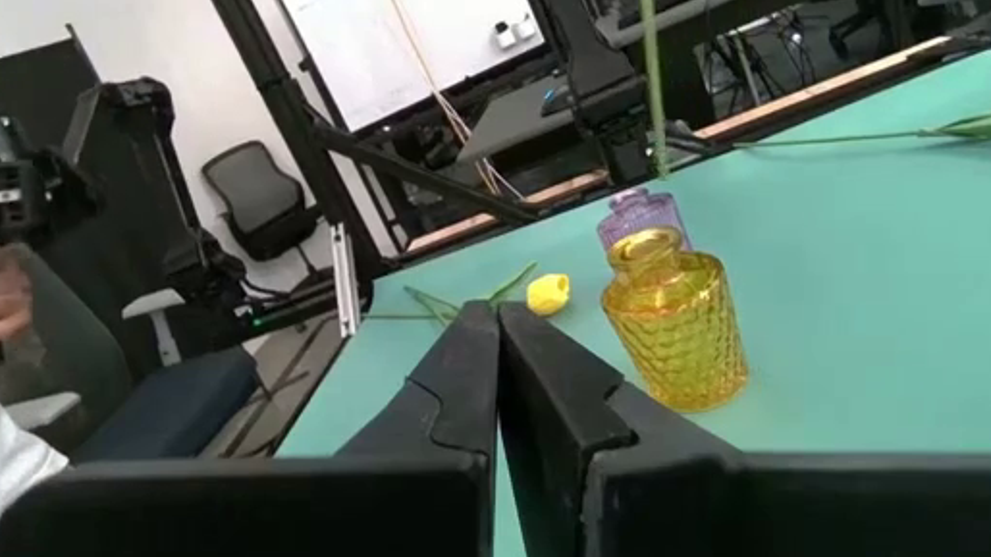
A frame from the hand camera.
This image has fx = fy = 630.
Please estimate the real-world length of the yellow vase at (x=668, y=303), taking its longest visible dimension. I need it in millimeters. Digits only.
110
